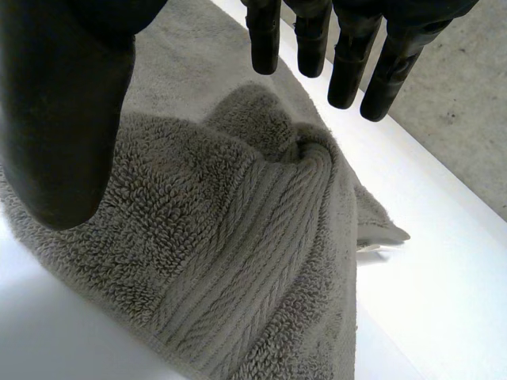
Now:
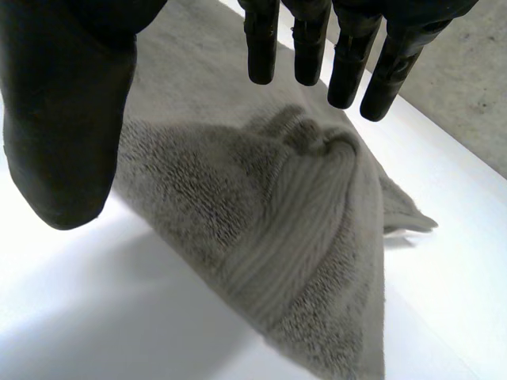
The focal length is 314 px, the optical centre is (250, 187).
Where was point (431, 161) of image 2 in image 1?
[403, 169]
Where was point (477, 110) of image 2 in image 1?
[446, 120]
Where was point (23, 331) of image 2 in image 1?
out of view
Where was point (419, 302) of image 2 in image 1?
[391, 324]
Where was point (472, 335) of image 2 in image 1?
[444, 360]
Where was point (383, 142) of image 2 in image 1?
[356, 147]
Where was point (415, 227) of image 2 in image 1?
[387, 240]
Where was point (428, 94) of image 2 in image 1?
[400, 101]
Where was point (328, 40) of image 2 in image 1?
hidden
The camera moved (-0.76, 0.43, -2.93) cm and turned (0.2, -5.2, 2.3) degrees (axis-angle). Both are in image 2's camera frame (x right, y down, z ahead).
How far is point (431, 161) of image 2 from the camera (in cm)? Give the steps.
Same point in image 1: (403, 169)
Lens distortion: small
With the camera's turn undone = (403, 169) rotated by (-0.2, 5.2, -2.3) degrees = (439, 162)
Disparity in x = 439 − 431 = 8 px, too small to triangulate
Estimated depth ≈ 45.1 cm
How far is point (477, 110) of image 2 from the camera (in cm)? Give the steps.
Same point in image 1: (446, 120)
Lens distortion: small
With the camera's turn undone = (446, 120) rotated by (-0.2, 5.2, -2.3) degrees = (485, 108)
Disparity in x = 485 − 477 = 8 px, too small to triangulate
Estimated depth ≈ 60.2 cm
